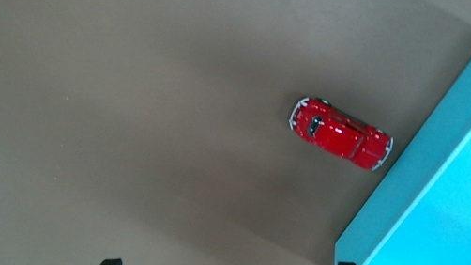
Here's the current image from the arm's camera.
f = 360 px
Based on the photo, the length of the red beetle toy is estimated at eleven centimetres.
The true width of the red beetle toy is four centimetres.
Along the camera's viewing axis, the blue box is forty-three centimetres out.
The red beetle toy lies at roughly thirty-eight centimetres from the camera.
